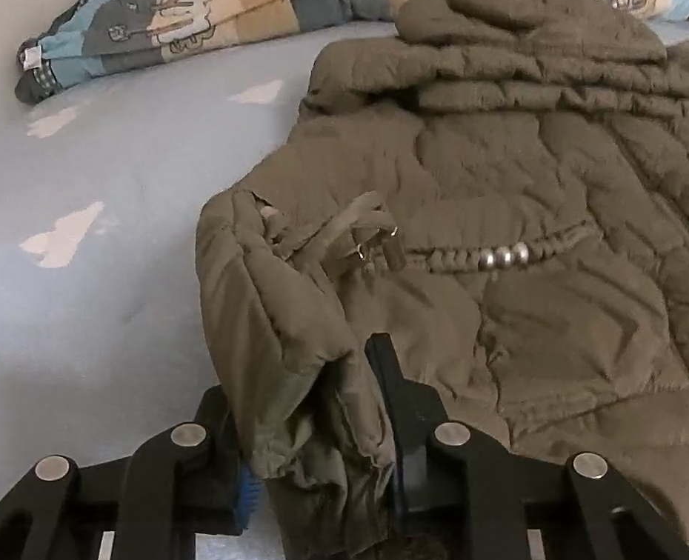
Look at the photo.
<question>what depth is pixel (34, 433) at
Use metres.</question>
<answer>0.212 metres</answer>
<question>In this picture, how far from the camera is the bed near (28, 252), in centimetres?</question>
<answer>34.4 centimetres</answer>
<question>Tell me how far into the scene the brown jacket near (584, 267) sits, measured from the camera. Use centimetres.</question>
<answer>20.4 centimetres</answer>
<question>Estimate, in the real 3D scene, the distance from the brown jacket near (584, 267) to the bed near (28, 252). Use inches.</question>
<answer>16.9 inches</answer>
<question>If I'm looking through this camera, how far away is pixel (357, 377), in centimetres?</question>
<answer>8.6 centimetres</answer>
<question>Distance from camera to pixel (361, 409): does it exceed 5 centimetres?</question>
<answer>yep</answer>
